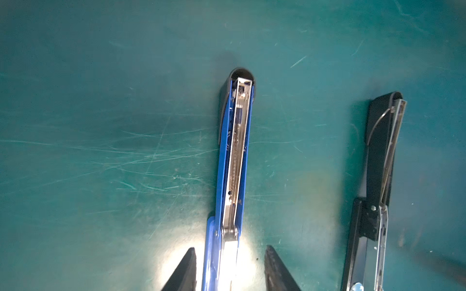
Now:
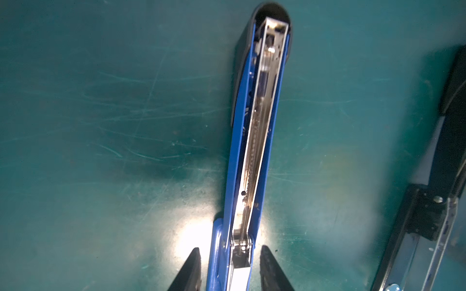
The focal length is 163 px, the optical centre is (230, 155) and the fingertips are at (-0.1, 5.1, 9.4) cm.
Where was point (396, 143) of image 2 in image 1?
[339, 168]
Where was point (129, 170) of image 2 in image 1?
[141, 199]
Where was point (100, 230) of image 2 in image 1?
[113, 249]
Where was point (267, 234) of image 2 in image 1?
[249, 245]
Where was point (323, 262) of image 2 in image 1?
[297, 267]
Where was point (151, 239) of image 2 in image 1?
[155, 254]
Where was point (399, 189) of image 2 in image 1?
[348, 202]
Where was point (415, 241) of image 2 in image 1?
[365, 243]
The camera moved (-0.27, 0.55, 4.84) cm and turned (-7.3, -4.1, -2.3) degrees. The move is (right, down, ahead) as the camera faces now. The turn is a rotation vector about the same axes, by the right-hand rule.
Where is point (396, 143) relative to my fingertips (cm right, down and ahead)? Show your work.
Match in image 1: (339, 168)
Lens distortion: small
Without the rotation = (339, 168) rotated by (7.3, 4.1, 2.3) degrees = (356, 152)
Shift in x = 356 − 396 = -40 px
Pixels from centre = 356 − 230 = 126 px
Depth = (focal length × move right − pixels from centre × move ahead) ÷ shift = (163 × (-0.27) − 126 × 4.84) ÷ (-40) = (-44.01 − 609.84) ÷ (-40) = -653.85 ÷ (-40) = 16.3 cm
Right of the camera = (x − centre x) × depth ÷ focal length = (396 − 230) × 16.3 ÷ 163 = 16.6 cm
Down from the camera = (y − centre y) × depth ÷ focal length = (143 − 155) × 16.3 ÷ 163 = -1.2 cm
From the fingertips = (right, down, depth) − fingertips = (16.6, -1.2, 16.3) − (-0.1, 5.1, 9.4) = (16.7, -6.3, 6.9) cm
Would closing now pinch that exact spot? no
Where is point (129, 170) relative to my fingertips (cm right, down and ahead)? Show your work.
Match in image 1: (141, 199)
Lens distortion: small
Without the rotation = (141, 199) rotated by (7.3, 4.1, 2.3) degrees = (156, 173)
Shift in x = 156 − 129 = 27 px
Pixels from centre = 156 − 230 = -74 px
Depth = (focal length × move right − pixels from centre × move ahead) ÷ shift = (163 × (-0.27) − (-74) × 4.84) ÷ 27 = (-44.01 − (-358.16)) ÷ 27 = 314.15 ÷ 27 = 11.6 cm
Right of the camera = (x − centre x) × depth ÷ focal length = (129 − 230) × 11.6 ÷ 163 = -7.2 cm
Down from the camera = (y − centre y) × depth ÷ focal length = (170 − 155) × 11.6 ÷ 163 = 1.1 cm
From the fingertips = (right, down, depth) − fingertips = (-7.2, 1.1, 11.6) − (-0.1, 5.1, 9.4) = (-7.1, -4.0, 2.2) cm
Would closing now pinch that exact spot? no
